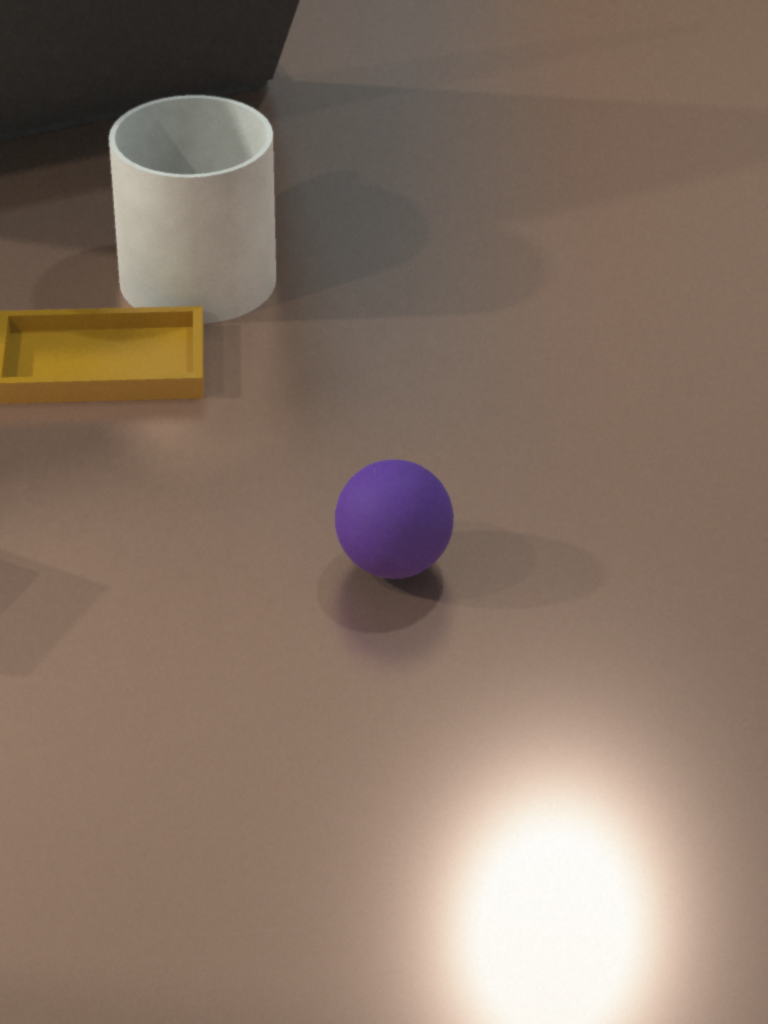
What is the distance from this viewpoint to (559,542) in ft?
3.747

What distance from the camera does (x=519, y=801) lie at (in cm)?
100.5

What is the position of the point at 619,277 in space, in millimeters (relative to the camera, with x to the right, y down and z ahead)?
(134, -134, 1327)

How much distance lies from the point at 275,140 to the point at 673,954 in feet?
2.212

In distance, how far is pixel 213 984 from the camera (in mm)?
926

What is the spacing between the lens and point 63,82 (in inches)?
55.10

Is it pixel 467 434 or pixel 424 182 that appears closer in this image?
pixel 467 434

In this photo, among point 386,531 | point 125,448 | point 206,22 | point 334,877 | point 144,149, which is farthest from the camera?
point 206,22

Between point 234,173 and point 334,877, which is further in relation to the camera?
point 234,173

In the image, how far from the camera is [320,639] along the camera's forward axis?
1085 mm

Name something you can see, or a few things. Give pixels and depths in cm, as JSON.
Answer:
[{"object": "tray", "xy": [101, 354], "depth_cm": 125.7}, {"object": "ball", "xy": [394, 519], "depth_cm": 108.1}]

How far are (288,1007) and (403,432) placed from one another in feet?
1.246

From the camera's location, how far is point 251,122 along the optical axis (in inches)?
50.66

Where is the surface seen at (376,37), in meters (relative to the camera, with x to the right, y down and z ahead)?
(-0.005, -0.316, 1.550)

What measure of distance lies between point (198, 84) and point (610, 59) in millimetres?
275

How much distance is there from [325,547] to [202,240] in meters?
0.212

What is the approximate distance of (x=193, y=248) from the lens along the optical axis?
4.118 feet

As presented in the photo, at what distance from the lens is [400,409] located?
122.6 cm
